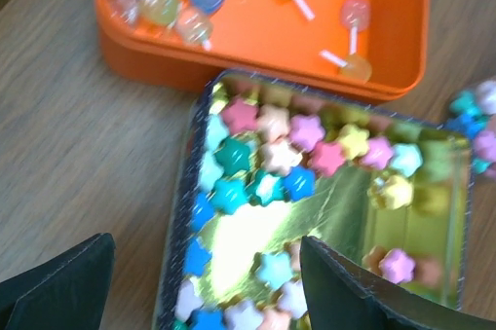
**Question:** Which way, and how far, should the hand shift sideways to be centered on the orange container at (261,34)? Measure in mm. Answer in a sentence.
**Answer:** The lateral offset of the orange container at (261,34) from the gripper fingertips is 32 mm right.

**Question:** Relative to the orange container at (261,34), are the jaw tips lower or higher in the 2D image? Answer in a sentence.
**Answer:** In the 2D image, the jaw tips appear lower than the orange container at (261,34).

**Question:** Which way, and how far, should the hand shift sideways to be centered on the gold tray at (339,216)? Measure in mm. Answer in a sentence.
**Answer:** The lateral offset of the gold tray at (339,216) from the gripper fingertips is 85 mm right.

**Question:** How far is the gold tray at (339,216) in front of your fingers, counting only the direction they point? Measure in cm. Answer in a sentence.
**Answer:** The gripper's remaining advance to be level with the gold tray at (339,216) is 7.3 cm.

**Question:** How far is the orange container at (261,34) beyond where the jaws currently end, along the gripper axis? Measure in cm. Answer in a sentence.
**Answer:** Along where the gripper points, the separation between its tips and the orange container at (261,34) is 15.9 cm.

